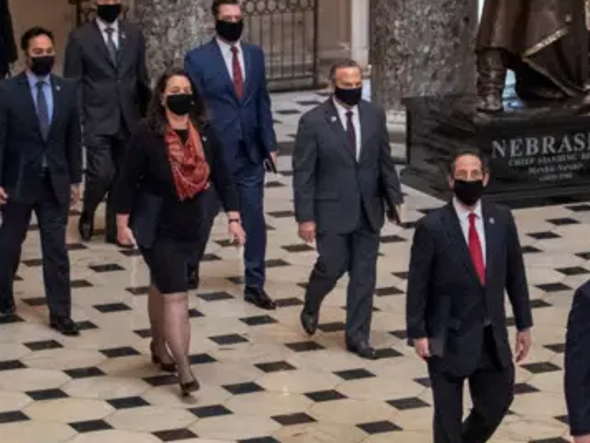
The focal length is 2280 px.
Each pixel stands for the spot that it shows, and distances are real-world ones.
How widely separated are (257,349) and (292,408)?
949 mm

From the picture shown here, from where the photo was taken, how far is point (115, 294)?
12.4 meters

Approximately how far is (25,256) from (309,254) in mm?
1639

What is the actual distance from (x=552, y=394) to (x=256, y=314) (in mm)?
1966

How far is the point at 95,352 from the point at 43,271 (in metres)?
0.60

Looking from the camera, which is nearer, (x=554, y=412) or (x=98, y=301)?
(x=554, y=412)

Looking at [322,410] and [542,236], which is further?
[542,236]

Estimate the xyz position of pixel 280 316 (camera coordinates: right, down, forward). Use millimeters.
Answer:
(-74, 495, 11975)

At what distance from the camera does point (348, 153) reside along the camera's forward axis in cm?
1092

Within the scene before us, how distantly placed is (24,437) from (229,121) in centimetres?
255

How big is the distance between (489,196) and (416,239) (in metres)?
5.55

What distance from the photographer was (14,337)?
11.6m

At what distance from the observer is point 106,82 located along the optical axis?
13.0m

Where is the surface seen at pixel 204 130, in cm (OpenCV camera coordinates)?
(-41, -42, 1044)

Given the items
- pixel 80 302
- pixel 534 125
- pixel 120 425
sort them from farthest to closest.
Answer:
pixel 534 125
pixel 80 302
pixel 120 425

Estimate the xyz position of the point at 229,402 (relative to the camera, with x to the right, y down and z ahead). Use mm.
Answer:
(-303, 835, 10552)

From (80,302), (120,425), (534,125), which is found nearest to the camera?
(120,425)

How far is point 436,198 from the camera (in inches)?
578

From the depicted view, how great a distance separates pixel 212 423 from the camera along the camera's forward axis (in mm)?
10239

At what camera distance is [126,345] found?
11417 millimetres

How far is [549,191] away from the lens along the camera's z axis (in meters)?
14.5

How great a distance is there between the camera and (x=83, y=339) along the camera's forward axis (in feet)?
37.8

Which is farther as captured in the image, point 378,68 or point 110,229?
point 378,68
